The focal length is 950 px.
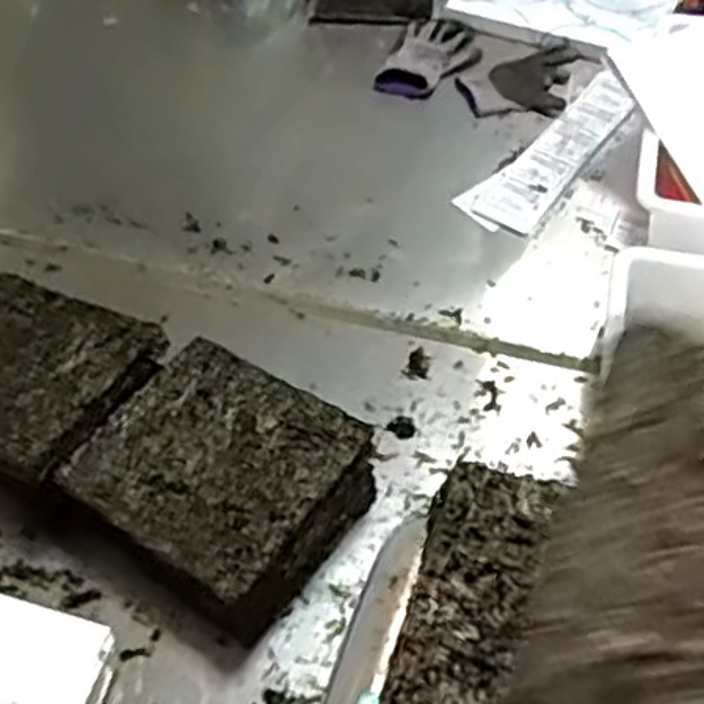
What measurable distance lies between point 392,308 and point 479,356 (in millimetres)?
114

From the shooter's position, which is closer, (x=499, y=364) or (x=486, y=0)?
(x=499, y=364)

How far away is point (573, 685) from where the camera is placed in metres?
0.32

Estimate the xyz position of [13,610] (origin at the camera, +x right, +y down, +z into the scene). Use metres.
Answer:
(-0.265, 0.202, 0.763)

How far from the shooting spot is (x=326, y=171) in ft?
3.78

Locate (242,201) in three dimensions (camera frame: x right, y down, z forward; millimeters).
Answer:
(-130, -179, 1132)

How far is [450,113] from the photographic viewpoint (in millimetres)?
1219

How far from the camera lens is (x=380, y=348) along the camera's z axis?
979mm

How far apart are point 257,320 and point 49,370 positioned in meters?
0.23

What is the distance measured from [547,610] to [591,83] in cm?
103.8

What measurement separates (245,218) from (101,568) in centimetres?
45.0

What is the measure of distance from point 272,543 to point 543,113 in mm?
739

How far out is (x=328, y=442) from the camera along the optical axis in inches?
31.10

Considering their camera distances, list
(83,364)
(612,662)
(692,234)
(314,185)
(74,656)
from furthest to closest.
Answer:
(314,185)
(692,234)
(83,364)
(74,656)
(612,662)

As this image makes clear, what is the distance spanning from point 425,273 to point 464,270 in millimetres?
44

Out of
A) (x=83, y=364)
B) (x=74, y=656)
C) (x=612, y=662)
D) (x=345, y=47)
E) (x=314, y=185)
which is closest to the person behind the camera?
(x=612, y=662)

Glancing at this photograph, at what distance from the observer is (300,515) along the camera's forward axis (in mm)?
757

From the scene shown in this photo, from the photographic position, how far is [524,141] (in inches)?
46.85

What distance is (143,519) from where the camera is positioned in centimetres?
76.7

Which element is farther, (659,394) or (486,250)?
(486,250)

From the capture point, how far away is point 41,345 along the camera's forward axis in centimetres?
89.0

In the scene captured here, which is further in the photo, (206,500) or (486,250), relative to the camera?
(486,250)

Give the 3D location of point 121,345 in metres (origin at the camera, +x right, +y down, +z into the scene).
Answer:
(-0.211, -0.006, 0.884)
